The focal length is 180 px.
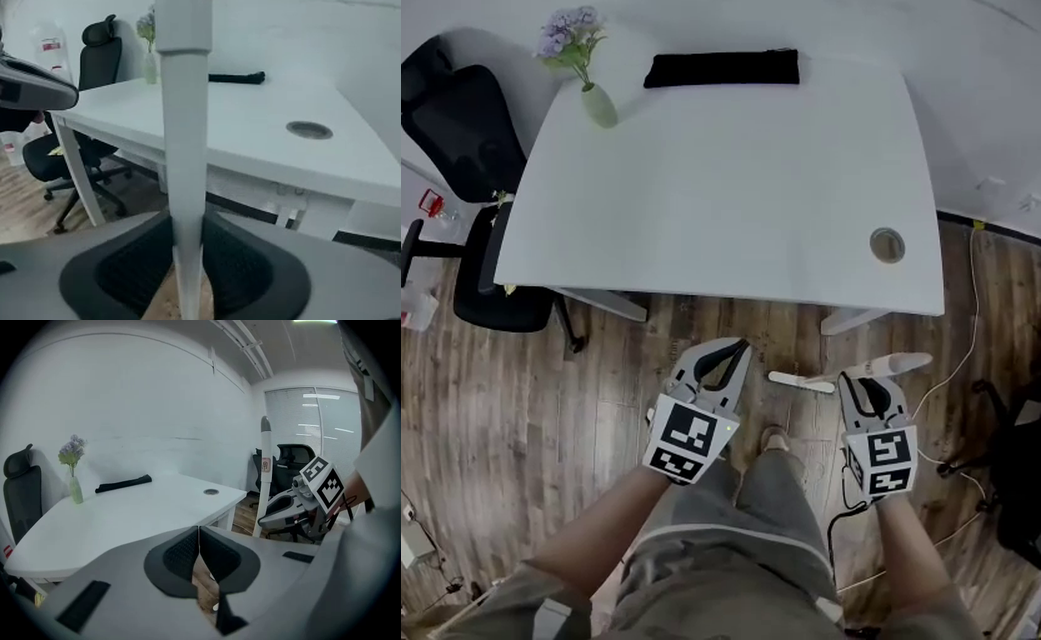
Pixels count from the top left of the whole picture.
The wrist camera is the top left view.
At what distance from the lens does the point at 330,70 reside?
535 millimetres

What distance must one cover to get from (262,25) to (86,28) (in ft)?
3.599

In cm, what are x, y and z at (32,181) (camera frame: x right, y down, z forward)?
(-146.6, 25.4, 128.6)

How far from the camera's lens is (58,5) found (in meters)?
1.062

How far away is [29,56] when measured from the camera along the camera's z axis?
1.884m

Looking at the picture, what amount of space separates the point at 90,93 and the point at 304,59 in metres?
0.805

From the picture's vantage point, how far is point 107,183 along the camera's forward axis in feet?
4.290

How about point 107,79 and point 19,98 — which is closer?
point 19,98

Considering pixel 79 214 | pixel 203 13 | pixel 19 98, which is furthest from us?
pixel 79 214

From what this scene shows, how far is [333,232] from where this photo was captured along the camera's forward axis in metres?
0.207

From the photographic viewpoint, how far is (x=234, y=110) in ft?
1.119

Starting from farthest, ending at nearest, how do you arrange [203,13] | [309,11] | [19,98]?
[309,11], [19,98], [203,13]

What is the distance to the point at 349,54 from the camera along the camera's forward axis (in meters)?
0.474

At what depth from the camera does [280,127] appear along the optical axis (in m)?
0.262

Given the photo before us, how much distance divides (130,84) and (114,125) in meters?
0.530

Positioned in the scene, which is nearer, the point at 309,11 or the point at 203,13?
the point at 203,13

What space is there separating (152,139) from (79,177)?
58.9 centimetres

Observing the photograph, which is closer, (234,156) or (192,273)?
(192,273)

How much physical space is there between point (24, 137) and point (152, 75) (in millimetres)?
1889

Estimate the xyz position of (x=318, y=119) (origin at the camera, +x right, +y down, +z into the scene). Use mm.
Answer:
(206, -64, 288)

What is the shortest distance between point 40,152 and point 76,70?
944 millimetres

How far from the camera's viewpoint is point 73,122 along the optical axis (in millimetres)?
442

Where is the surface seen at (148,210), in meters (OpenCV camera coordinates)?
(-0.315, 0.319, 1.123)
